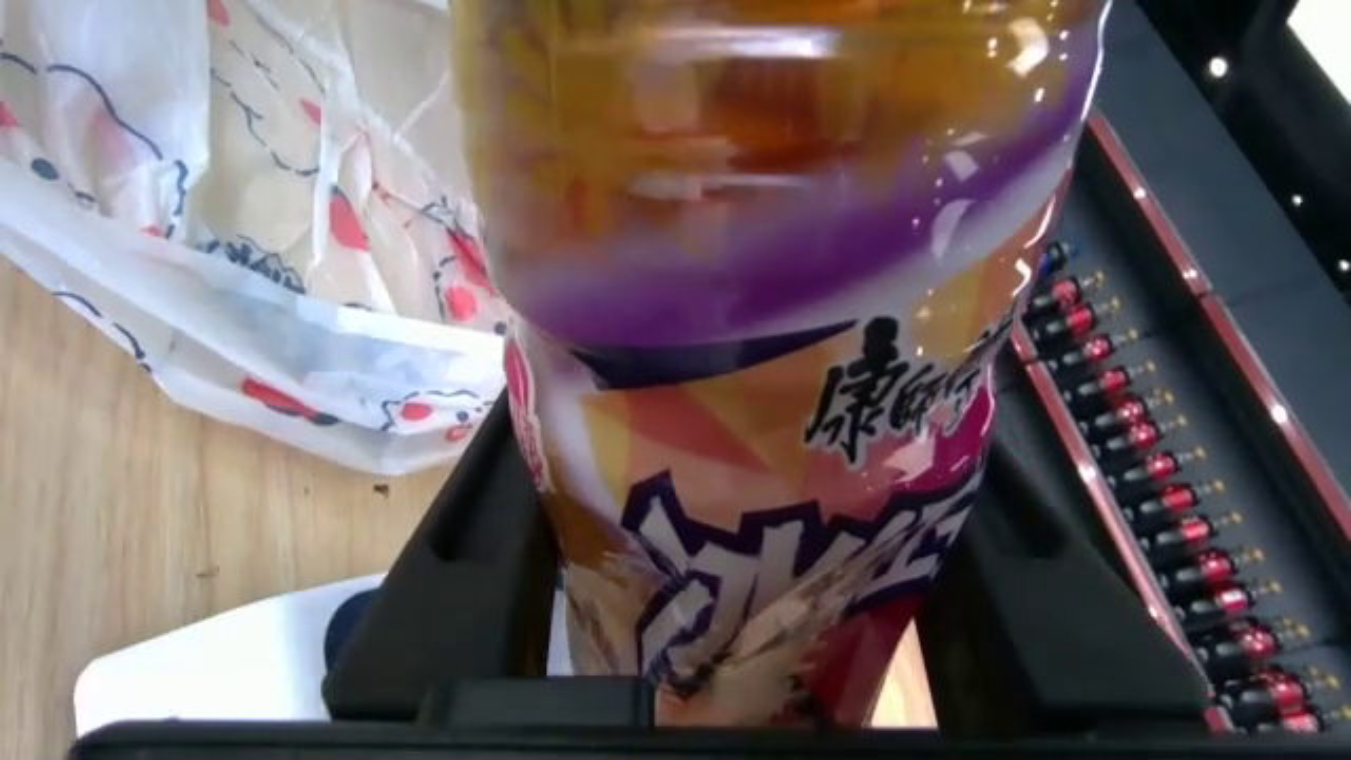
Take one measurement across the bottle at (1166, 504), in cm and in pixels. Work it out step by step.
Physical span ≈ 18.6 cm
Endpoints: (1132, 522), (1213, 482)
Span in pixels = √((1213 − 1132)² + (522 − 482)²) = 90 px
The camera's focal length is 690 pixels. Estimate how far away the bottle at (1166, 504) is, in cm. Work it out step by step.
Distance = focal length × physical span ÷ span in pixels = 690 × 18.6 ÷ 90 = 142.6 cm
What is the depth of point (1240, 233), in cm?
158.2
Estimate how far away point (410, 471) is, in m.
0.24
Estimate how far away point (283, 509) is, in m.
0.21
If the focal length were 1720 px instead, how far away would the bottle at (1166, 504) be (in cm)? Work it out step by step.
Distance = focal length × physical span ÷ span in pixels = 1720 × 18.6 ÷ 90 = 355.5 cm
